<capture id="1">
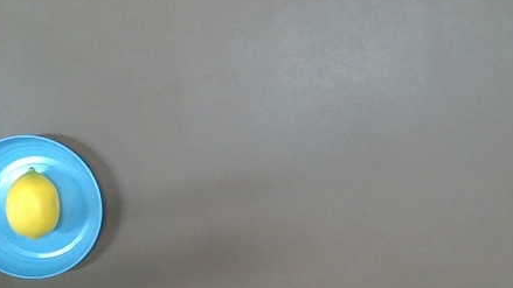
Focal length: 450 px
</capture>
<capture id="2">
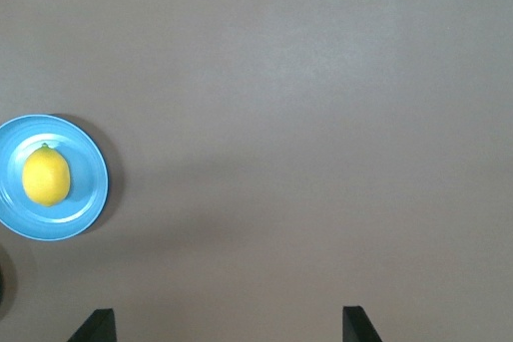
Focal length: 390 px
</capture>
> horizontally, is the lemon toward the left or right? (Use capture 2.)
left
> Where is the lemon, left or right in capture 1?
left
